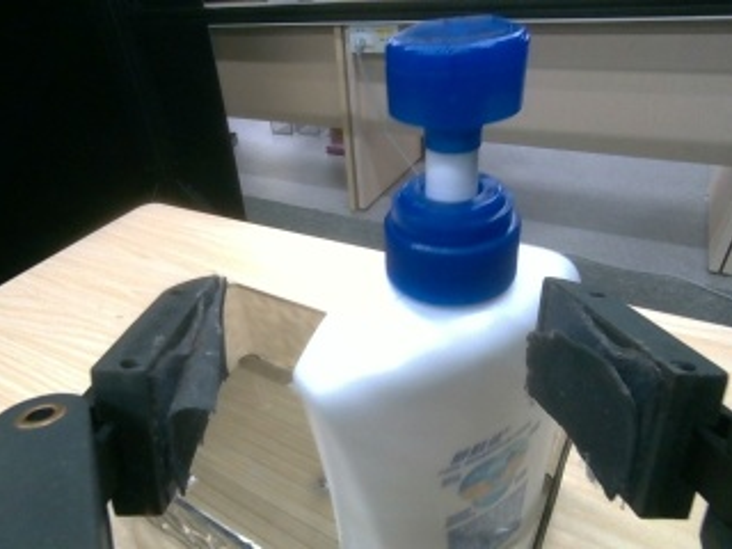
Input: Estimate the distance that separates pixel (415,506) and the white pump bottle at (431,387). [centimetres] Return JSON.
Output: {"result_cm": 4.9}
